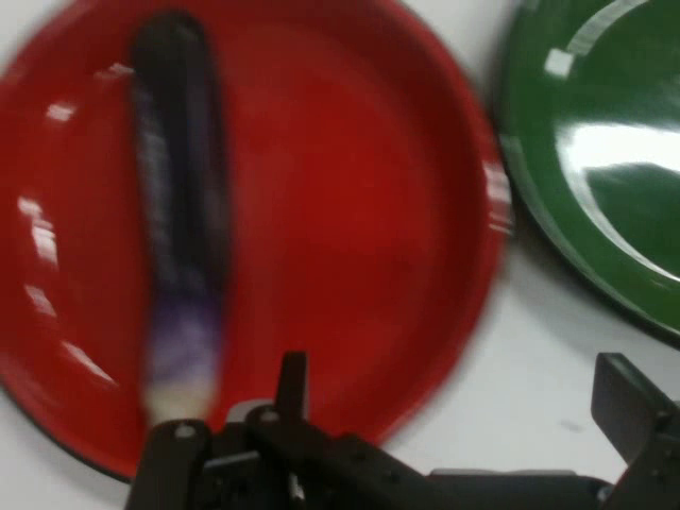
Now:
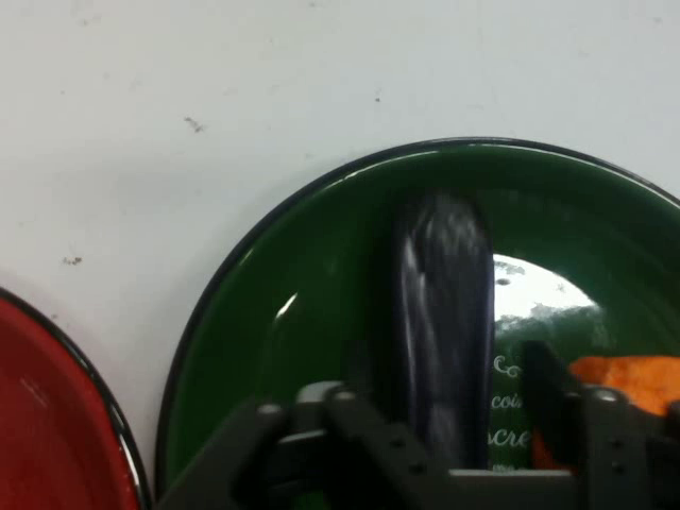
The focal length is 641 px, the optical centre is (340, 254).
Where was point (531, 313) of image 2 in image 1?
out of view
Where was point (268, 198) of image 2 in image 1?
out of view
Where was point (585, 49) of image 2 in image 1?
out of view
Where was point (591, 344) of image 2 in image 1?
out of view
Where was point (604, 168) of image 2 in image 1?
out of view
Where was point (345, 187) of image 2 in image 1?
out of view
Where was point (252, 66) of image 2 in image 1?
out of view
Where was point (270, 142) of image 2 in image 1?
out of view
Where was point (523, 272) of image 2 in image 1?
out of view
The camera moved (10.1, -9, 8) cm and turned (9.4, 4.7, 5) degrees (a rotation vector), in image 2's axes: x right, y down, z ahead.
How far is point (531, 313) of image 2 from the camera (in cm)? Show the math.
Same point in image 1: out of view, so can't triangulate
Depth ≈ 25.6 cm
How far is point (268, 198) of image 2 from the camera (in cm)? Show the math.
Same point in image 1: out of view, so can't triangulate
Depth ≈ 27.9 cm
